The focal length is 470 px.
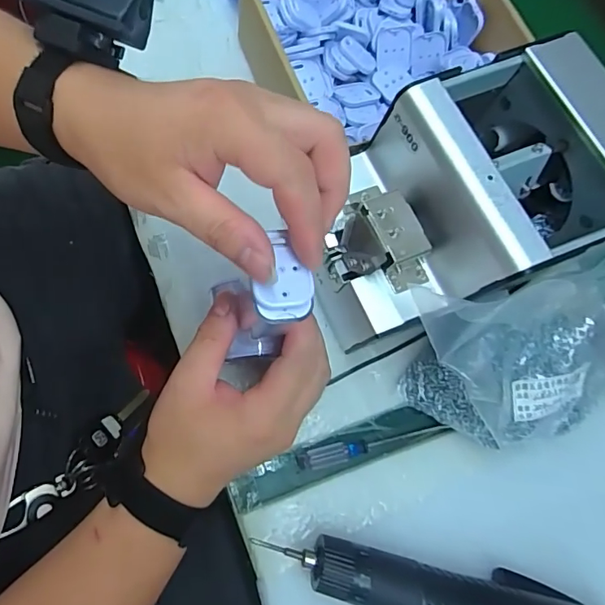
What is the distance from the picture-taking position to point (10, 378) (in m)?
0.32

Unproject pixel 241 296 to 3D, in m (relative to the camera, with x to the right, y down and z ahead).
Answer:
(-0.041, -0.005, 0.289)

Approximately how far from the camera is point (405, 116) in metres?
0.29

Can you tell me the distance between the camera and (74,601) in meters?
0.26

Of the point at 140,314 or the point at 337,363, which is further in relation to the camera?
the point at 140,314

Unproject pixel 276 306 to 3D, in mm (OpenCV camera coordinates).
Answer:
(-15, 1, 220)

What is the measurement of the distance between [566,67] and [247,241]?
0.770 feet

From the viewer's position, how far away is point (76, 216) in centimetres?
43.5

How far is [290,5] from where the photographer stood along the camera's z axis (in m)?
0.40

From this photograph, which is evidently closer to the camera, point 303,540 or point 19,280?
point 303,540

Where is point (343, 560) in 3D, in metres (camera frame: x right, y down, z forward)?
(0.021, 0.163, 0.323)

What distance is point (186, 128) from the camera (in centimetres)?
19.7

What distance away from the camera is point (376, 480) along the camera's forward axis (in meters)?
0.37

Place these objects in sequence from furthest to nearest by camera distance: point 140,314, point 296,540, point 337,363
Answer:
point 140,314 → point 337,363 → point 296,540

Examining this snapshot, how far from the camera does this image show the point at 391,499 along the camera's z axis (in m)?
0.36

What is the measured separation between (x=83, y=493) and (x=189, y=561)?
4.20 inches

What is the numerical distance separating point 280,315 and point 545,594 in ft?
0.89

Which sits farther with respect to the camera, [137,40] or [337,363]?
[337,363]

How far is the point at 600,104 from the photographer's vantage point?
30.4cm

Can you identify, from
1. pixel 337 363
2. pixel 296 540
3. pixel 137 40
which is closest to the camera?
pixel 137 40

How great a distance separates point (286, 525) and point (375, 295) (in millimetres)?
173

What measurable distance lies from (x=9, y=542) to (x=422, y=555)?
297mm

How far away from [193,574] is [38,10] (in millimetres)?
423
